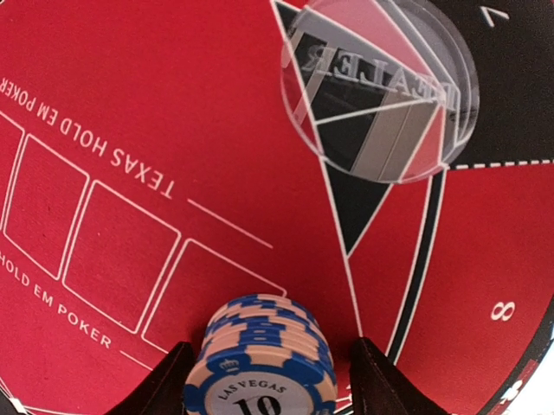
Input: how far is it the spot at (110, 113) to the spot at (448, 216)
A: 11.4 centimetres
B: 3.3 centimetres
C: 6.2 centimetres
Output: A
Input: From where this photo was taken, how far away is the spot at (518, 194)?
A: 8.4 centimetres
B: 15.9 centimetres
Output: A
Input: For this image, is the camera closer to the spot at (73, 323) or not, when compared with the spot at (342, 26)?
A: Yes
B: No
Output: B
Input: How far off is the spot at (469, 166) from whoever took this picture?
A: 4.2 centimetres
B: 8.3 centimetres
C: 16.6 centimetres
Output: B
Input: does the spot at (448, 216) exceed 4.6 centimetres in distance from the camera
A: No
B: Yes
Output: B
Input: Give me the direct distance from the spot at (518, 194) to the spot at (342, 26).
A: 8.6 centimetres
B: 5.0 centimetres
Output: A
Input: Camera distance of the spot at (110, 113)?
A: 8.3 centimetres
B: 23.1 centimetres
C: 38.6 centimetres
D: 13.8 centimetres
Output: A
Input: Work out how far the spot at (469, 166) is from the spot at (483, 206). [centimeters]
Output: 1.5 centimetres.
